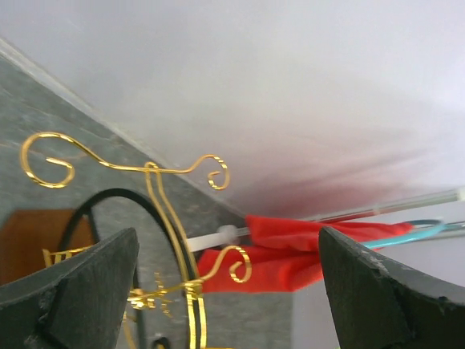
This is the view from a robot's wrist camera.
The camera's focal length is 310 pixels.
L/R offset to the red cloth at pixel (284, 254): 10 centimetres right
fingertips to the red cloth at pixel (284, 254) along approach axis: 19 centimetres
